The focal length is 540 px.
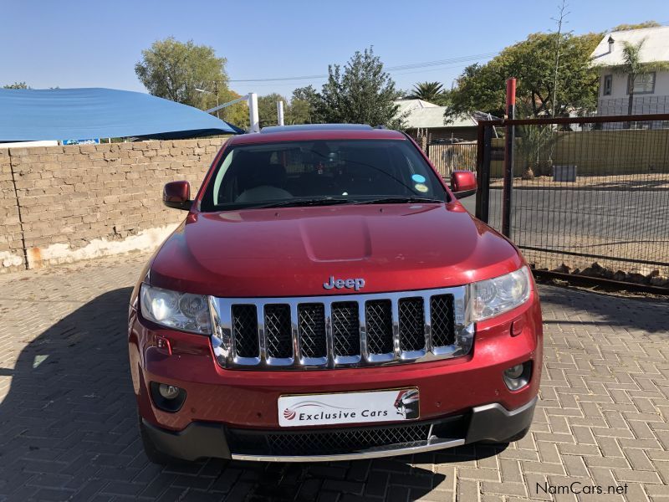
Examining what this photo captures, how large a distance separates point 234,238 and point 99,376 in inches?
89.0

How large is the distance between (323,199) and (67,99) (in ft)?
37.2

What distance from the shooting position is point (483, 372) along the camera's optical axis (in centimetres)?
222

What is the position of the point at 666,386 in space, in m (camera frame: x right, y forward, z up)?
(2.32, 3.76, -0.94)

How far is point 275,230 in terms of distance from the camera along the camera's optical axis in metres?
2.76

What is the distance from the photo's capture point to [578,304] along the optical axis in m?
5.68

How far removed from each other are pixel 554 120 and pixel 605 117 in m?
0.58

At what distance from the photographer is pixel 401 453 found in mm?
2232

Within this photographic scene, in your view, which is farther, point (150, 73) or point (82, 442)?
point (150, 73)

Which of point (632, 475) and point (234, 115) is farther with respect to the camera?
point (234, 115)

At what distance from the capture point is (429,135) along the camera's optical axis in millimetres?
34250

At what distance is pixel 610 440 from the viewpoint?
3.06m

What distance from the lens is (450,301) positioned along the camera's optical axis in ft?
7.50

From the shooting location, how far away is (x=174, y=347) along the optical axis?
90.0 inches

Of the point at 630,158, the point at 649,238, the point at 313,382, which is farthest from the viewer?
the point at 649,238

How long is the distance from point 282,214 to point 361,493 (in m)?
1.54

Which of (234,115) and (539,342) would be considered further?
(234,115)

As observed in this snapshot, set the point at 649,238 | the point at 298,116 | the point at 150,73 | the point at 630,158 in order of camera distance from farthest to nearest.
the point at 298,116
the point at 150,73
the point at 649,238
the point at 630,158

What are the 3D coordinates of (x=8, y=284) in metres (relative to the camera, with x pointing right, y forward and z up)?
(-4.55, 7.52, -0.46)

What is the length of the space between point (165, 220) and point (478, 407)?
340 inches

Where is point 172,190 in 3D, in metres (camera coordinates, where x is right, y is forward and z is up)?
(-1.19, 3.97, 0.45)

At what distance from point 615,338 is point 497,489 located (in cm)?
266

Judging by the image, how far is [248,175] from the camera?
150 inches
